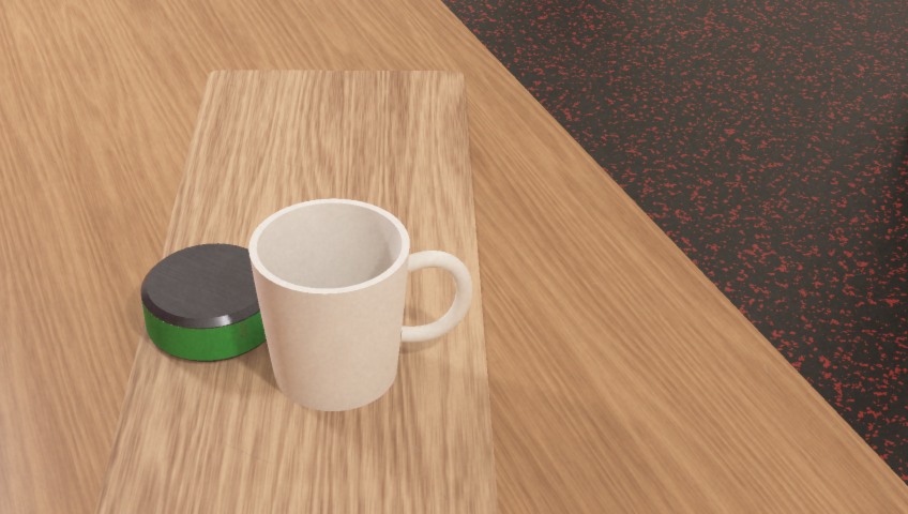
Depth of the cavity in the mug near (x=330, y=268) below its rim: 9 cm
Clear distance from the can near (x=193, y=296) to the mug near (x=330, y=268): 1 cm
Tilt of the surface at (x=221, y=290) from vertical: 90 deg
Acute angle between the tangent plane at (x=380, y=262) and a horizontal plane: 85 deg
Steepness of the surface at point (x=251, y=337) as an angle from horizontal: 90 deg
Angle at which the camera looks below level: 37 deg
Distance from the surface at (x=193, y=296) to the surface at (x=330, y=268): 9 cm
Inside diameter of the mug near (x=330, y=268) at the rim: 8 cm
